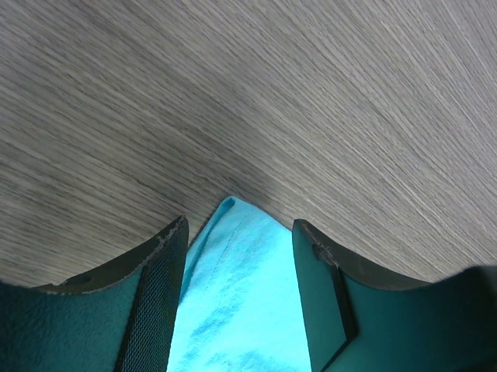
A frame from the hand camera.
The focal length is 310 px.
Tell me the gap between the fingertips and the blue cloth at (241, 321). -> 69 mm
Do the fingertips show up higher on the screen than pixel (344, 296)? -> yes
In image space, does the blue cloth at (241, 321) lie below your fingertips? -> yes
